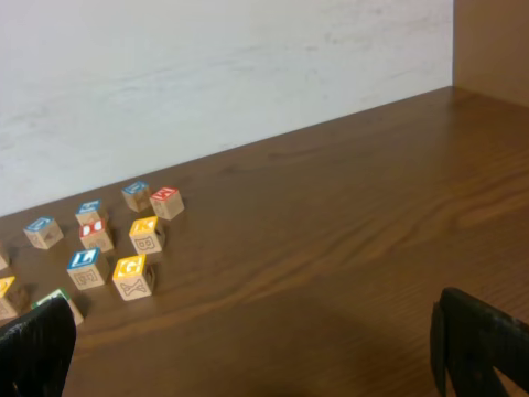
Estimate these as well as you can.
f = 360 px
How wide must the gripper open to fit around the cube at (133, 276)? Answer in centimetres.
Around 3.7cm.
